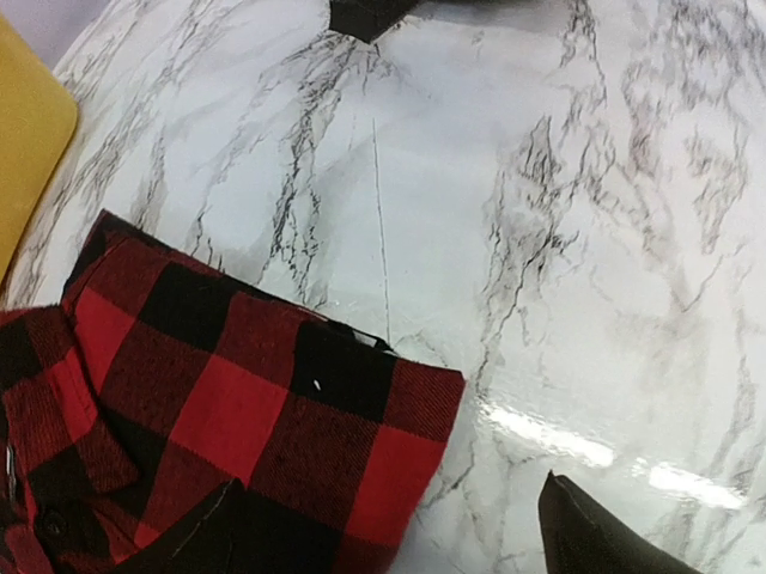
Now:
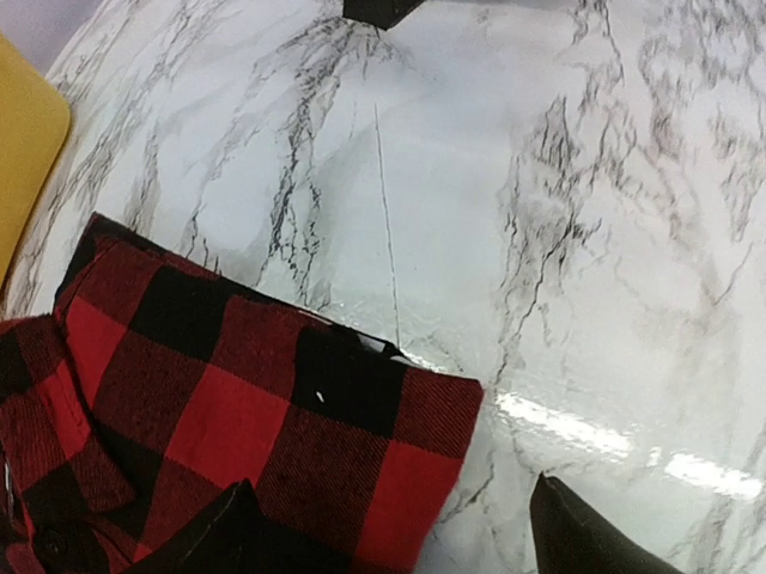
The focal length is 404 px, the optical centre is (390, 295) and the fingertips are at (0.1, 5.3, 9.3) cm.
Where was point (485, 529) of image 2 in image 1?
[466, 514]
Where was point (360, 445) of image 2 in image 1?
[353, 429]
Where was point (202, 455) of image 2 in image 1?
[205, 438]
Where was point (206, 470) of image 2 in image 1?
[208, 453]
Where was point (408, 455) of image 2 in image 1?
[396, 438]
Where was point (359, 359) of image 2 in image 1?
[354, 350]
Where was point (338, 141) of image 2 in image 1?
[337, 152]
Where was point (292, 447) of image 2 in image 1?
[290, 432]
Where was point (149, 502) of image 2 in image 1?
[151, 483]
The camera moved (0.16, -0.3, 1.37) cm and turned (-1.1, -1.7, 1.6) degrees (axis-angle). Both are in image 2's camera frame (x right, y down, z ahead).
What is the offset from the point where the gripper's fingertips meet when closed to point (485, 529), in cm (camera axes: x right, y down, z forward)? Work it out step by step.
Match in image 1: (466, 514)
Lens distortion: too large to triangulate
Depth ≈ 12.7 cm
Right of the camera ≈ 3.4 cm
Down from the camera ≈ 8.5 cm
Offset = (right, down, depth) - fingertips = (3.4, 8.5, 12.7) - (0.1, 5.3, 9.3) = (3.3, 3.2, 3.4) cm
Is that point where the fingertips would close? no
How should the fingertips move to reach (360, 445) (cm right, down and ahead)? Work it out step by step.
Match in image 1: (353, 429)
Lens distortion: small
Without the rotation = (353, 429) rotated by (1.1, 1.7, -1.6) degrees = (369, 421)
Parallax in y = 421 - 445 = -24 px
Pixels from centre = 421 - 295 = 126 px
Depth = (focal length * move down - pixels from centre * move ahead) / parallax = (404 * (-0.3) - 126 * 1.37) / (-24) = (-121.2 - 172.62) / (-24) = -293.82 / (-24) = 12.2 cm
Right of the camera ≈ -0.9 cm
Down from the camera ≈ 4.8 cm
Offset = (right, down, depth) - fingertips = (-0.9, 4.8, 12.2) - (0.1, 5.3, 9.3) = (-1.0, -0.5, 2.9) cm
Is that point where the fingertips would close? no
